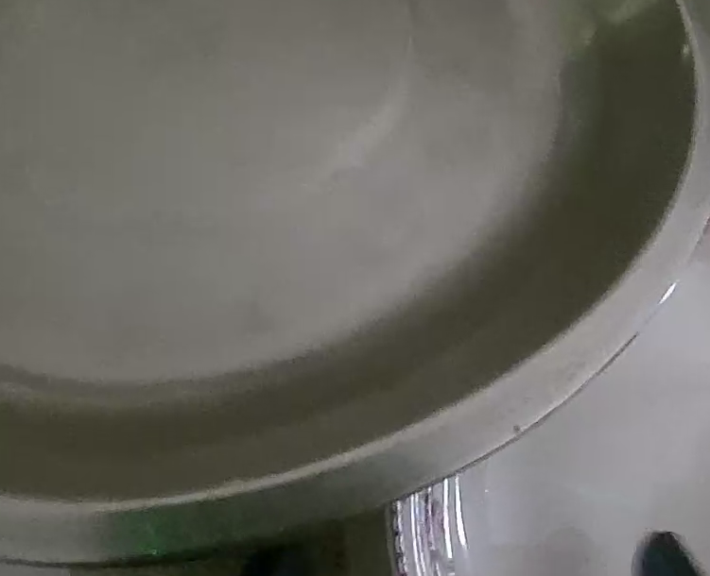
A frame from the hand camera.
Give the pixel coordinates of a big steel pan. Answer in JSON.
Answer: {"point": [234, 121]}
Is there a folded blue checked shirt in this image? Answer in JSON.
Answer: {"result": false}
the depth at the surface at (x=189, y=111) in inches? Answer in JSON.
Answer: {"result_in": 5.1}
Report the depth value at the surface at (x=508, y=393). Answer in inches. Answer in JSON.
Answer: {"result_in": 2.9}
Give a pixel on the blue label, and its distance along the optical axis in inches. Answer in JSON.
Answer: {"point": null, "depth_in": null}
